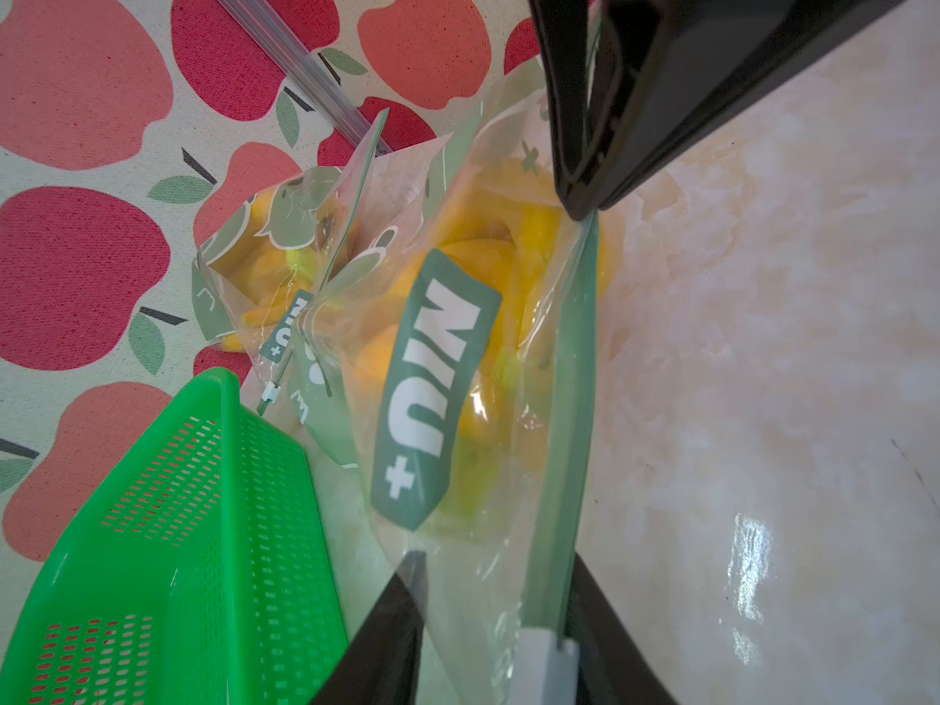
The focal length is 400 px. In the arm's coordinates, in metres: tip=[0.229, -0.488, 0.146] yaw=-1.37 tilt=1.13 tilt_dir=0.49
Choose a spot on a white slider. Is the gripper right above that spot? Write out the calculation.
White slider: pixel (547, 665)
Going straight down, the gripper lands at: (639, 593)
Error right in the image ≈ 0.022 m, after correcting for the viewing angle (in raw pixels, the point is left of the landing spot)
Error up in the image ≈ -0.016 m
Image right, in the arm's axes = (cos(yaw), sin(yaw)) = (cos(-1.37), sin(-1.37)) = (0.199, -0.980)
Image up, in the arm's axes = (-sin(yaw), cos(yaw)) = (0.980, 0.199)
Move = error right · image right + error up · image up = 0.022 · (0.199, -0.980) + (-0.016) · (0.980, 0.199) = (-0.011, -0.025) m
Goal = tip + move = (0.229, -0.488) + (-0.011, -0.025) = (0.218, -0.513) m
Distance to move = √((-0.011)² + (-0.025)²) = 0.027 m
Lined up (within 0.02 m)? 0.027 ≥ 0.02, so no
